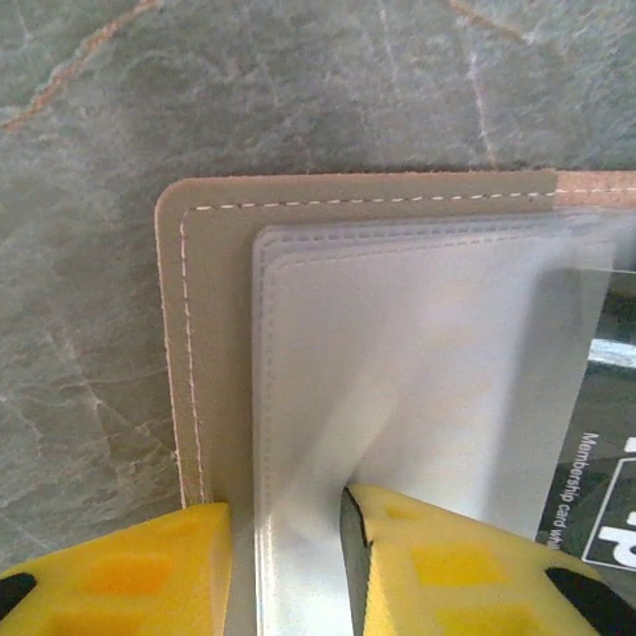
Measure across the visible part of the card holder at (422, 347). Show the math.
Physical size ≈ 5.3 cm
Opposite edges: (254, 428), (566, 422)
Size in the image = √((566 − 254)² + (428 − 422)²) = 312 px
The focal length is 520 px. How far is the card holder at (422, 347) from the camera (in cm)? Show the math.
Depth = focal length × physical size / size in the image = 520 × 5.3 / 312 = 8.8 cm
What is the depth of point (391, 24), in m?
0.070
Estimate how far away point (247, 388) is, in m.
0.085
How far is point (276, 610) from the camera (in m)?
0.103
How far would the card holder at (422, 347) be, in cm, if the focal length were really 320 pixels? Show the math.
Depth = focal length × physical size / size in the image = 320 × 5.3 / 312 = 5.4 cm
